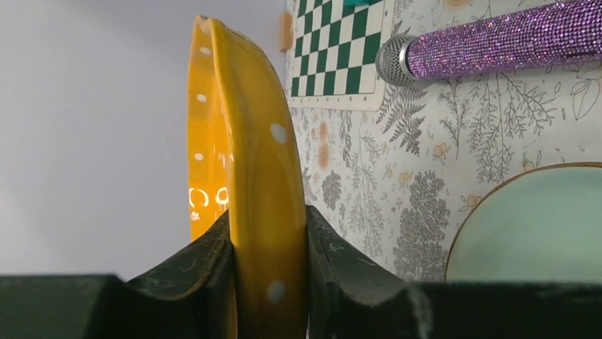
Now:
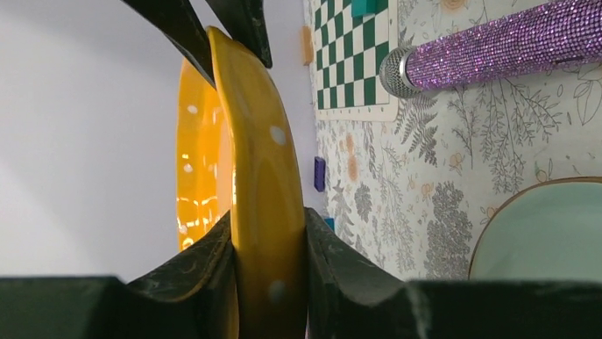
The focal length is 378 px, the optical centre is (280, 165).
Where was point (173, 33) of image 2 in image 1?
moved
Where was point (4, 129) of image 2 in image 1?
out of view
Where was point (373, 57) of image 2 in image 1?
[362, 47]
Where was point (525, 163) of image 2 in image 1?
[513, 155]
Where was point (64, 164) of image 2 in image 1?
[10, 117]
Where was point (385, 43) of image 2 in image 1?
[377, 34]
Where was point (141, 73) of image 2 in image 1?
[110, 31]
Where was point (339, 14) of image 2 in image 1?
[328, 2]
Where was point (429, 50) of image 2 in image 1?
[433, 40]
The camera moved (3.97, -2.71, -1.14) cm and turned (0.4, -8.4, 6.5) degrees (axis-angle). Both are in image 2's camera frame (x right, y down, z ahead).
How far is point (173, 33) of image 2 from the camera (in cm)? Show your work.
Match in image 1: it moved, so can't triangulate
Depth ≈ 13.2 cm
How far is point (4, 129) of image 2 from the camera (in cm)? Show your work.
Match in image 1: out of view, so can't triangulate
Depth ≈ 66.0 cm
